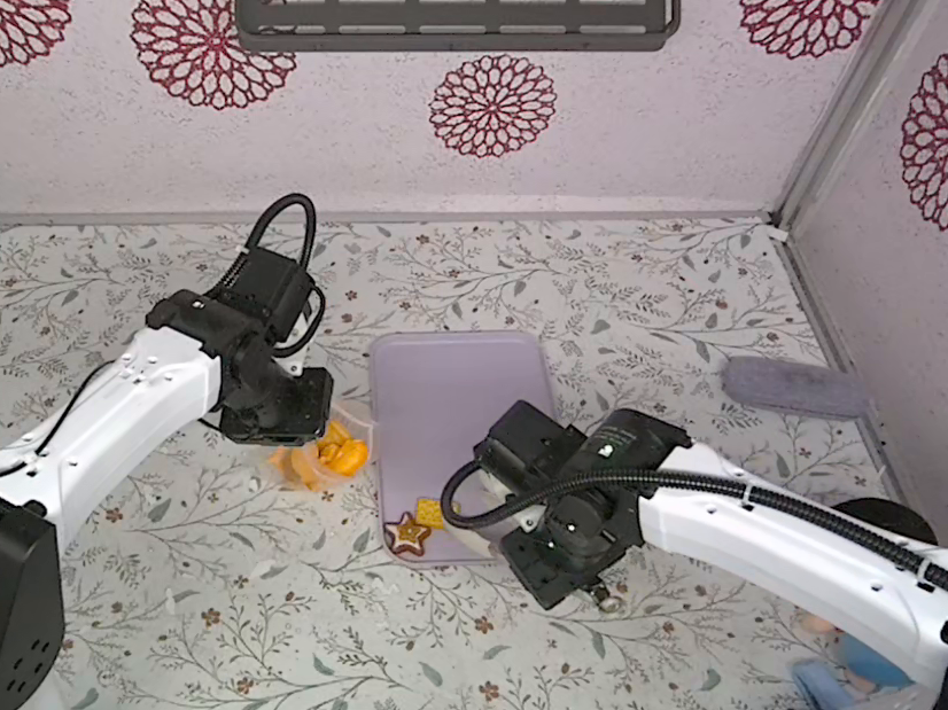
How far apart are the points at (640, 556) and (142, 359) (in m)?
0.61
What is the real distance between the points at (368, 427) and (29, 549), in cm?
48.5
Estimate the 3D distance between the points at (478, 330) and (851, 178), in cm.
55.3
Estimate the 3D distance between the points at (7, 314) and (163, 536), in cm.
40.1
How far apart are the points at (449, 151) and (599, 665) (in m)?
0.69
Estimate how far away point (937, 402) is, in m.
0.99
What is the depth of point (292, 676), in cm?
84.3
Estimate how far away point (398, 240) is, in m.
1.23
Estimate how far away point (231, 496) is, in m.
0.97
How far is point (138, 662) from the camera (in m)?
0.85
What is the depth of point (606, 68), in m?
1.11
